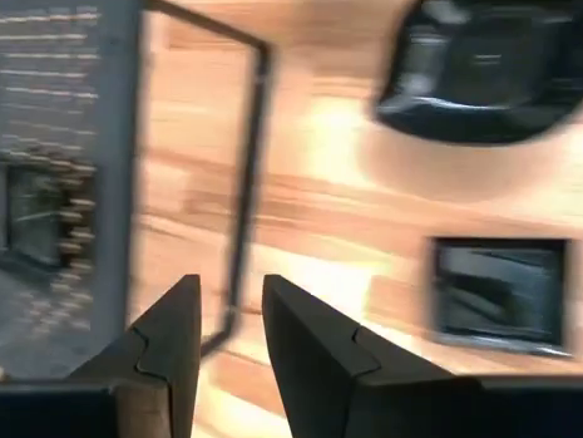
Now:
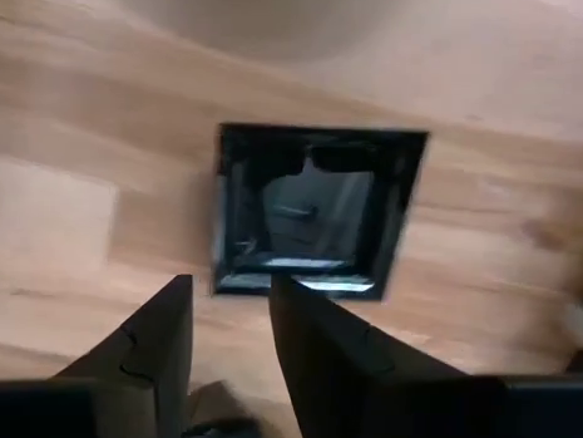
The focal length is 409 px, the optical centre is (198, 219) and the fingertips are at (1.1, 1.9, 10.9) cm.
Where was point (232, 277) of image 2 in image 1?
[448, 335]
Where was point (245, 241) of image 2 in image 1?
[457, 311]
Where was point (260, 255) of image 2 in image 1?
[469, 322]
